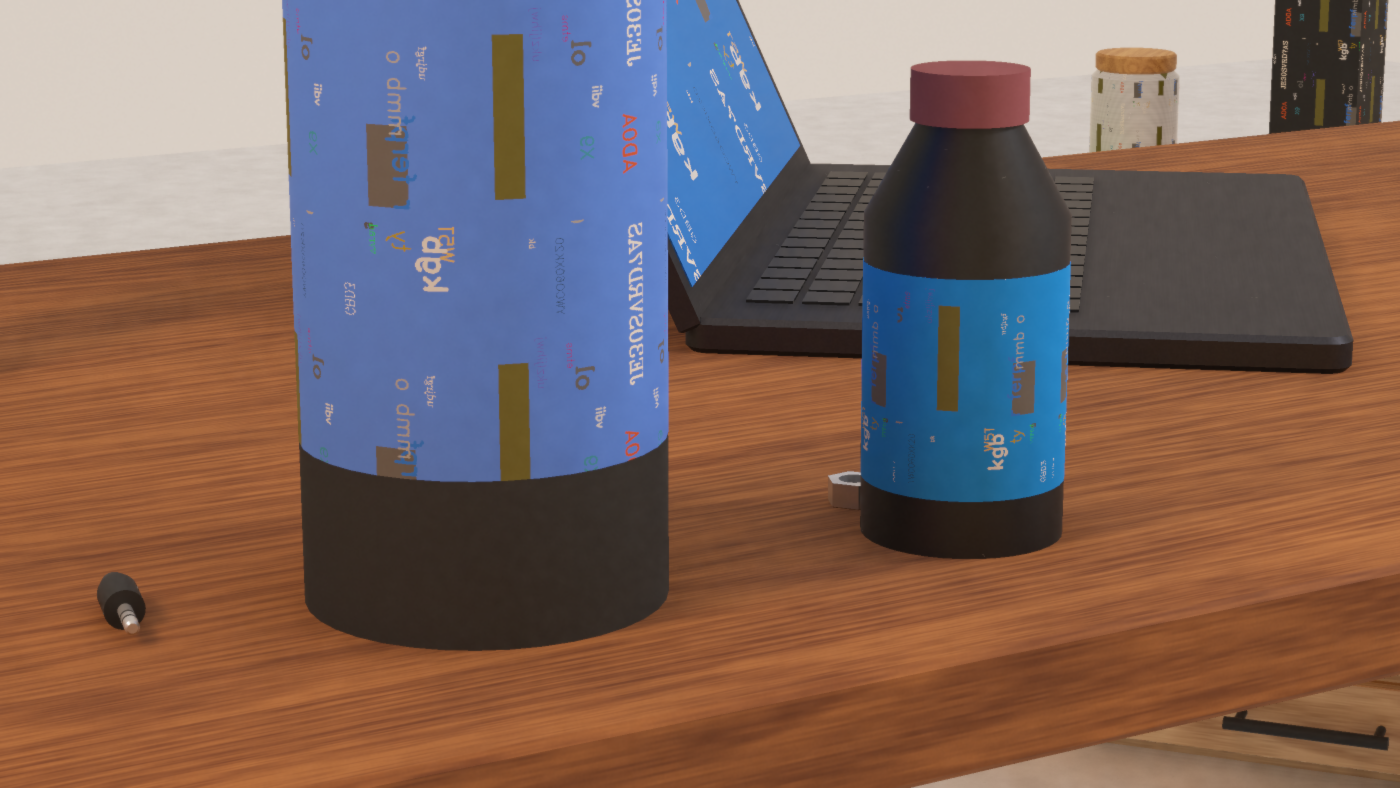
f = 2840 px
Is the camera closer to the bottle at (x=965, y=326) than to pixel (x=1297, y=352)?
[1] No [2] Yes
2
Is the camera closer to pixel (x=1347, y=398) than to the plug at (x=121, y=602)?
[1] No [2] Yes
1
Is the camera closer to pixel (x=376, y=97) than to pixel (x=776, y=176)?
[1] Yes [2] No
1
